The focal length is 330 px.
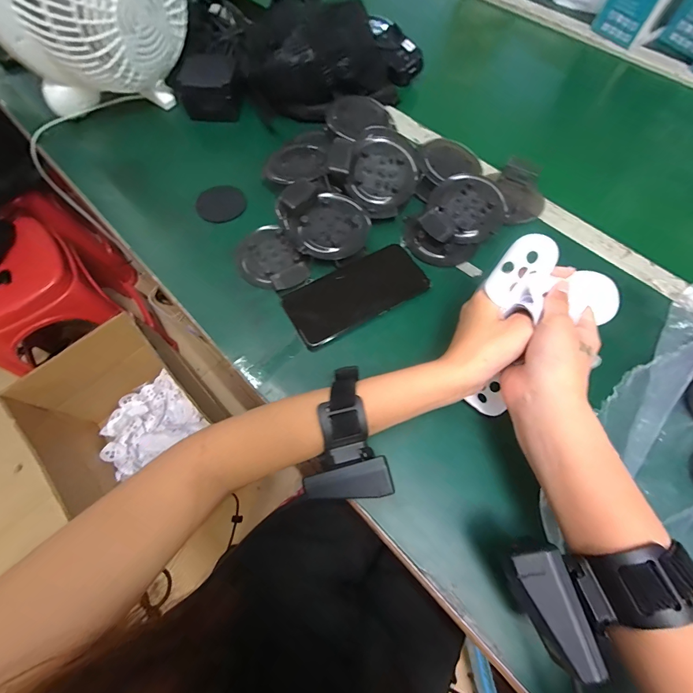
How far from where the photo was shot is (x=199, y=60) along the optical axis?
1.626 ft

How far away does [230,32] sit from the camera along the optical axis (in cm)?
53.4

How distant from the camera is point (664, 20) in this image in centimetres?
56.8

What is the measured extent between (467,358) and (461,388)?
0.025m

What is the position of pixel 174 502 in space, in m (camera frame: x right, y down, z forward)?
(-0.108, 0.097, 0.209)

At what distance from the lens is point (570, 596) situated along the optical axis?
20.1 cm

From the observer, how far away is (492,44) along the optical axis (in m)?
0.738

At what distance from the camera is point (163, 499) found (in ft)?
0.677

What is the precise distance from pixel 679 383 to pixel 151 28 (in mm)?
718

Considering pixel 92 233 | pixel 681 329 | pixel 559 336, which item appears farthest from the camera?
pixel 92 233

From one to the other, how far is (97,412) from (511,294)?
119.0 cm

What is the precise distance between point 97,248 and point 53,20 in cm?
99.7

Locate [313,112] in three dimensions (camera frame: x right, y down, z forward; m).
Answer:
(-0.046, -0.328, 0.468)

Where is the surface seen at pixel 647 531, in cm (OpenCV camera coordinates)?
(17.8, 10.9, 19.7)

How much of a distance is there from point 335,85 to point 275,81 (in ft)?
0.305

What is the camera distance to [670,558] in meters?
0.187

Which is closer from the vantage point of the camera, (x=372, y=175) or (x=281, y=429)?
(x=281, y=429)

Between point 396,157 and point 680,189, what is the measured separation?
67.9 cm

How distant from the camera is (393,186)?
40.0cm

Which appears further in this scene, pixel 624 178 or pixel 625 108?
pixel 624 178

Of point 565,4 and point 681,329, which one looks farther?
point 565,4

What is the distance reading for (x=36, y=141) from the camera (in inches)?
18.62

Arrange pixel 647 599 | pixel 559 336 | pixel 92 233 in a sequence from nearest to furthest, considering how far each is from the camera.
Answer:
pixel 647 599
pixel 559 336
pixel 92 233
